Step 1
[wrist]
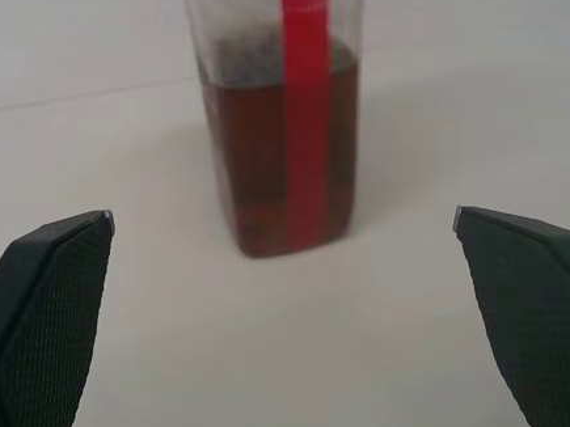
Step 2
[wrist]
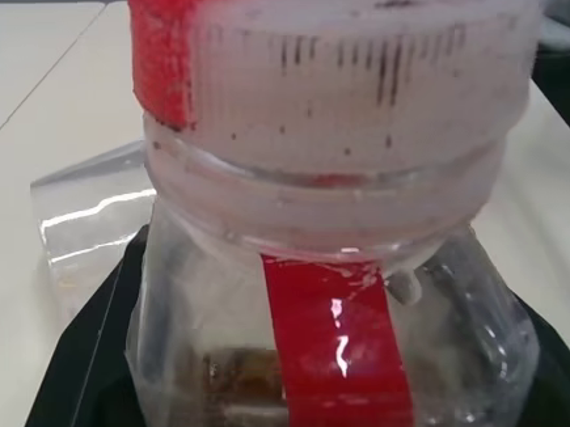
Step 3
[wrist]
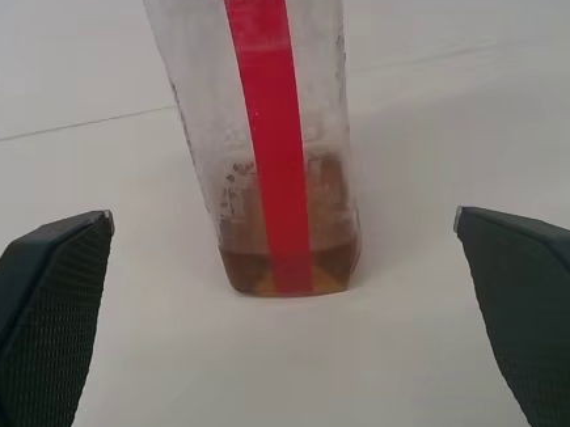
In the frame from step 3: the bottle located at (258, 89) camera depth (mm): 128
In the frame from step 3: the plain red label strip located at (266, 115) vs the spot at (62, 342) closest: spot at (62, 342)
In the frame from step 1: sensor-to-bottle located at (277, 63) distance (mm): 145
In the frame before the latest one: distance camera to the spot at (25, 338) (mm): 216
